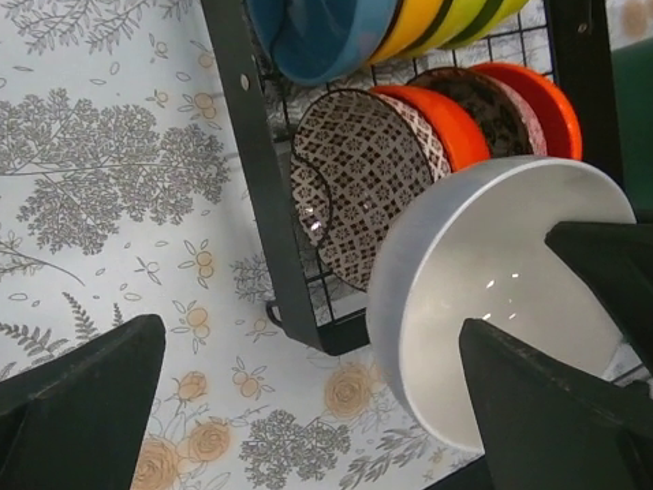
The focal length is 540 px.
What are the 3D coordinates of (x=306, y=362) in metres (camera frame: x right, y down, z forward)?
(-0.014, 0.082, 0.370)

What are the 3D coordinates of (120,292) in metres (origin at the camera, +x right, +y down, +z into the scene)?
(-0.120, 0.028, 0.308)

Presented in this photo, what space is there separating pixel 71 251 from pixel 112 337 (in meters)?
0.20

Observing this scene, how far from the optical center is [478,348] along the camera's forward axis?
135 mm

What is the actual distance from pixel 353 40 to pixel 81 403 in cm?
21.3

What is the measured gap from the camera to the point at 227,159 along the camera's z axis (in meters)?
0.33

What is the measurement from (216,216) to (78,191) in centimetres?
8.0

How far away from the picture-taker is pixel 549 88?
31.2 centimetres

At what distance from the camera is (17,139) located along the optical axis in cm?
27.9

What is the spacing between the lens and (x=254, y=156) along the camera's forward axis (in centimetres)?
29.1

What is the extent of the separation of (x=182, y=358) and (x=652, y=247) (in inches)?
10.06

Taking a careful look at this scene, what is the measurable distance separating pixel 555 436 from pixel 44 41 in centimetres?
30.4

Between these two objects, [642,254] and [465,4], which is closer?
[642,254]

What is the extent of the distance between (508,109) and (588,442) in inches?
9.59

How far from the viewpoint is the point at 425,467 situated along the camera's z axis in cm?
42.8

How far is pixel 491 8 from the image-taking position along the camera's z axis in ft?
1.00

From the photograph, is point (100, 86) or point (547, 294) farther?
point (100, 86)

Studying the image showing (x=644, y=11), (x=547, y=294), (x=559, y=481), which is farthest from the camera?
(x=644, y=11)

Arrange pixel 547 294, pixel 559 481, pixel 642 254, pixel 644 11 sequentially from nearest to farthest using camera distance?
pixel 559 481
pixel 642 254
pixel 547 294
pixel 644 11

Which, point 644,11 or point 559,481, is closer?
point 559,481

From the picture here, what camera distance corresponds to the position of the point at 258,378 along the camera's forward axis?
0.35 meters

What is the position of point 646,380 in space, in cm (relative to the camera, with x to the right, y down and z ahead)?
(31.8, 13.4, 52.8)

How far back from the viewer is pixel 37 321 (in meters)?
0.29
